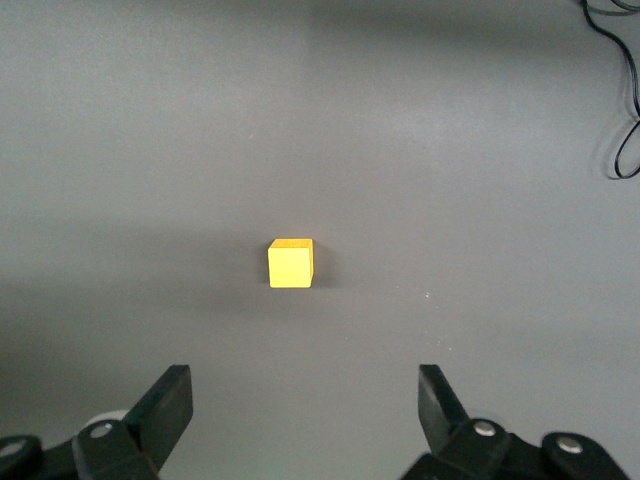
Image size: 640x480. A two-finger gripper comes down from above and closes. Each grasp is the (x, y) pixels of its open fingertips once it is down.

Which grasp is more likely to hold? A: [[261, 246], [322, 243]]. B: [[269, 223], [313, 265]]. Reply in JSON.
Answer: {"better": "A", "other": "finger_hits_object"}

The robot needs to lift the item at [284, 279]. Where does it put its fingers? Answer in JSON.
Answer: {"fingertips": [[265, 260], [320, 260]]}

